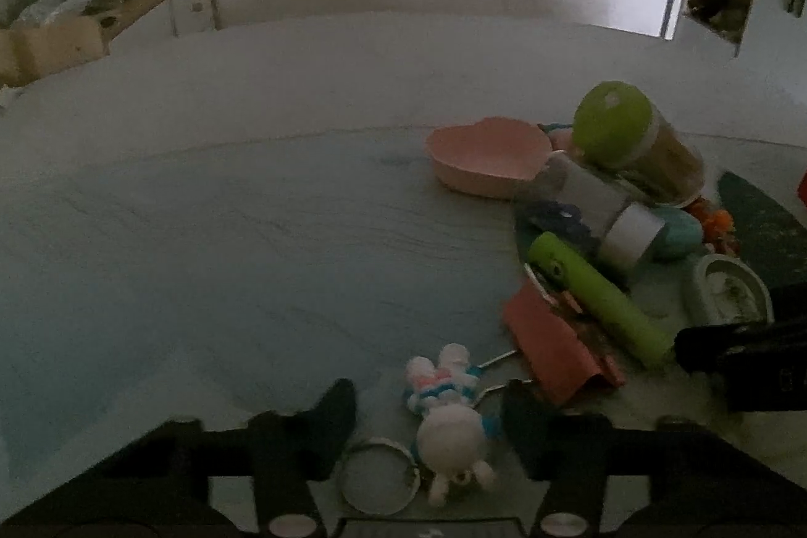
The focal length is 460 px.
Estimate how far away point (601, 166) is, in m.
0.222
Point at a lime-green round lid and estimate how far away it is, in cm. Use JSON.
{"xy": [614, 114], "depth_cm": 20.7}
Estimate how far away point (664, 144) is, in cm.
21.3
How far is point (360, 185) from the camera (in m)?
0.259
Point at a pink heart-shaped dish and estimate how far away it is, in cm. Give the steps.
Pixel: (483, 159)
Edges: (426, 147), (543, 164)
Apparent size = sqrt((543 - 426)^2 + (164 - 147)^2) = 118 px
Physical size: about 6.6 cm
Depth = focal length * physical size / apparent size = 460 * 6.6 / 118 = 25.7 cm
